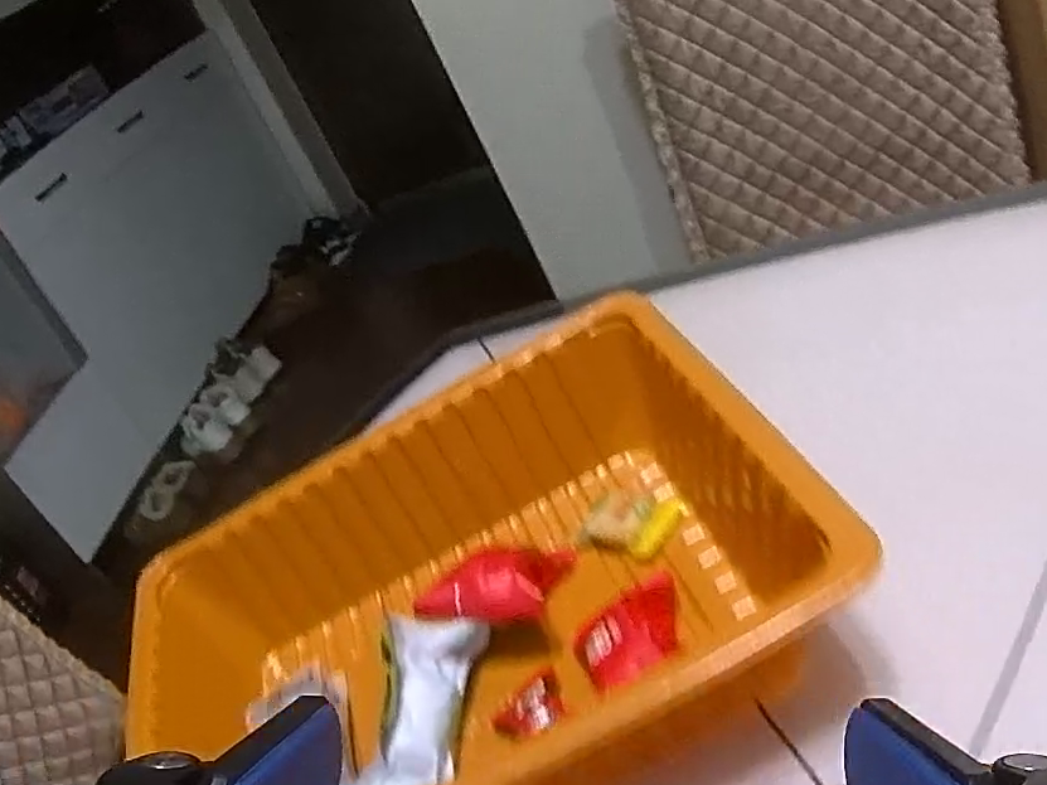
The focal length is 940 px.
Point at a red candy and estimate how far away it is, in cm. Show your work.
Position in the image: (634, 635)
Edges: (582, 665), (676, 605)
Size in pixels = sqrt((676 - 582)^2 + (665 - 605)^2) = 112 px
Physical size: about 4.2 cm
Depth = focal length * physical size / size in pixels = 940 * 4.2 / 112 = 35.2 cm
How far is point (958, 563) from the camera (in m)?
0.335
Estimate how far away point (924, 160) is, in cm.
102.7
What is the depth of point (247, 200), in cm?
273.5
